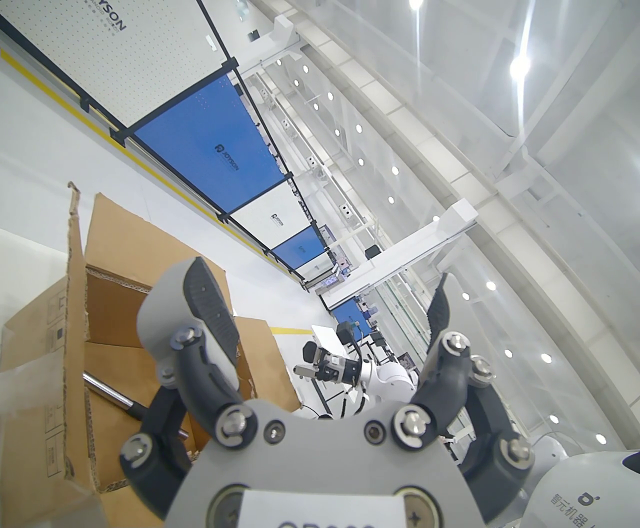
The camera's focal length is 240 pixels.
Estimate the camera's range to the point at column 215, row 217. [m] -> 2.902 m
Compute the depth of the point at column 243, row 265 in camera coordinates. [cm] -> 297.1 cm
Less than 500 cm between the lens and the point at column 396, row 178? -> no
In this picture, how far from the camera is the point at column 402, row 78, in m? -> 5.548 m
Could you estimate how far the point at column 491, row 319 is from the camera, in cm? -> 616.3 cm
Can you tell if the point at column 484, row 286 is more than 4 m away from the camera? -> yes
